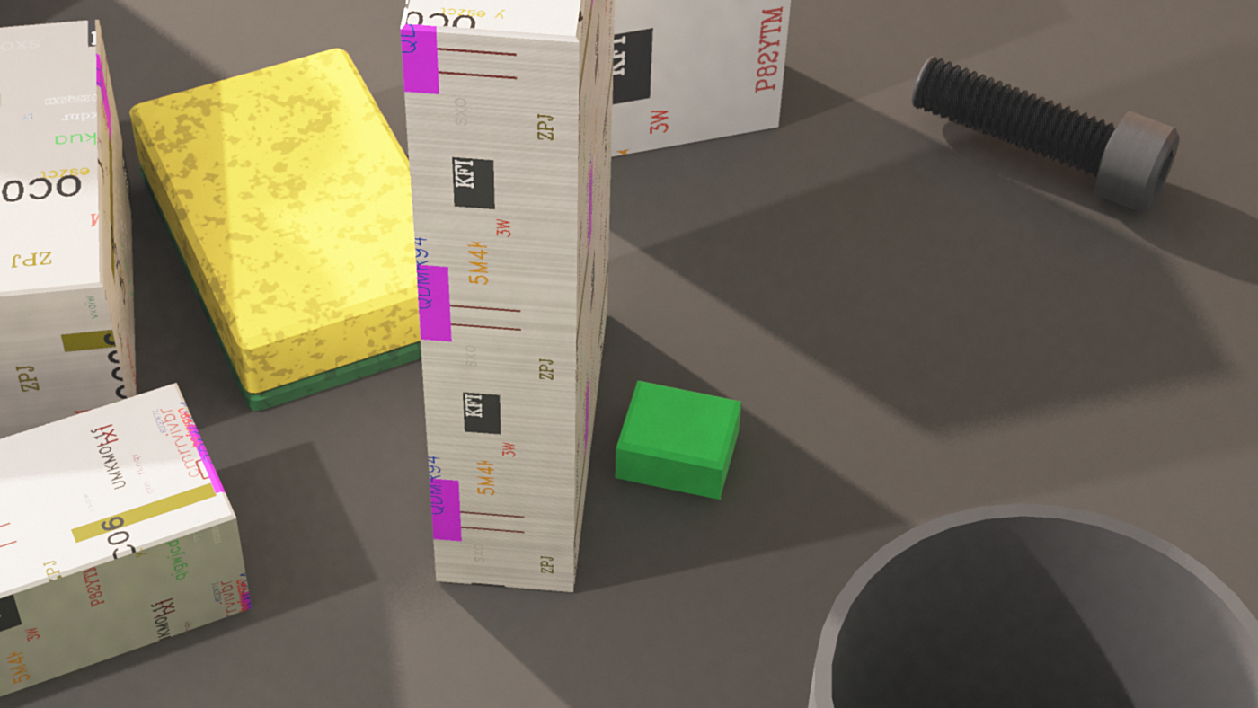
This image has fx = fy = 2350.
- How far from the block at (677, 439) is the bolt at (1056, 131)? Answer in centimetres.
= 15.1
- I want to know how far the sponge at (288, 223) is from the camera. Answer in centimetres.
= 60.3
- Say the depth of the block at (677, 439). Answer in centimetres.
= 57.5
